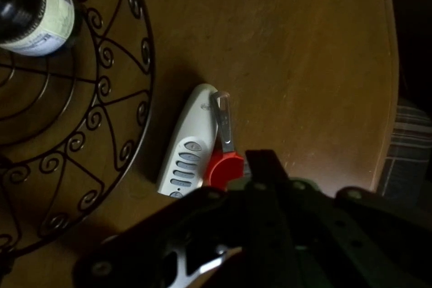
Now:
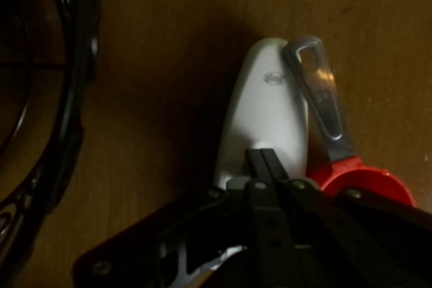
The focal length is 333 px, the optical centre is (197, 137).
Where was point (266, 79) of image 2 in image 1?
[201, 106]
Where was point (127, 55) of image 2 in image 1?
[129, 79]
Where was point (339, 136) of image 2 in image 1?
[229, 142]
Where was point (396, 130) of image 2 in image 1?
[258, 136]
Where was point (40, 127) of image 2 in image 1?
[74, 112]
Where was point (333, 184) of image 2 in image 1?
[220, 163]
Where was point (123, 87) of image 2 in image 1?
[124, 96]
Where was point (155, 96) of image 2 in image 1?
[141, 103]
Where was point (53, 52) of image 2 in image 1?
[88, 72]
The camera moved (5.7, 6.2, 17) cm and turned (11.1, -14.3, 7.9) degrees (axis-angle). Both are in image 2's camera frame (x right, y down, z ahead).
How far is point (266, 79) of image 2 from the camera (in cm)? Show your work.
Same point in image 1: (201, 106)
Lens distortion: small
Without the rotation = (201, 106) rotated by (-11.1, 14.3, -7.9) degrees = (286, 165)
Parallax in y = 165 − 79 = 86 px
Pixels from centre = 165 − 137 = 28 px
Depth = (focal length × move down − pixels from centre × move ahead) / parallax = (333 × 6.2 − 28 × 17) / 86 = (2064.6 − 476) / 86 = 1588.6 / 86 = 18.5 cm
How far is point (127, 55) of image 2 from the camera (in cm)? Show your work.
Same point in image 1: (129, 79)
Lens distortion: small
Without the rotation = (129, 79) rotated by (-11.1, 14.3, -7.9) degrees = (211, 149)
Parallax in y = 149 − 55 = 94 px
Pixels from centre = 149 − 137 = 12 px
Depth = (focal length × move down − pixels from centre × move ahead) / parallax = (333 × 6.2 − 12 × 17) / 94 = (2064.6 − 204) / 94 = 1860.6 / 94 = 19.8 cm
